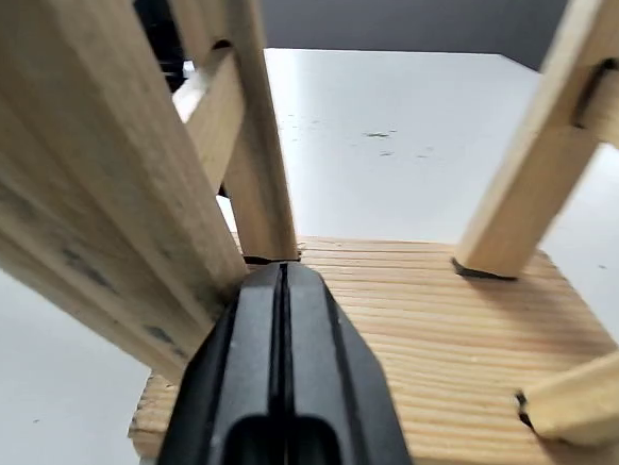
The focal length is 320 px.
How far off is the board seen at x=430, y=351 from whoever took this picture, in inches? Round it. 6 inches from the camera.
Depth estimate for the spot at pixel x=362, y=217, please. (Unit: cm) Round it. Somewhere near 29 centimetres.
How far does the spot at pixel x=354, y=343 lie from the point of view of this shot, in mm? Estimated at 66 millimetres.
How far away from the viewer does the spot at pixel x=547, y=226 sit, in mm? 180 millimetres.
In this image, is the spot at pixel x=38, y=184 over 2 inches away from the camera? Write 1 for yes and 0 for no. 1
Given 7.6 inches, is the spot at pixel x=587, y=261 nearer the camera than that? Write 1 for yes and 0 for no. 0
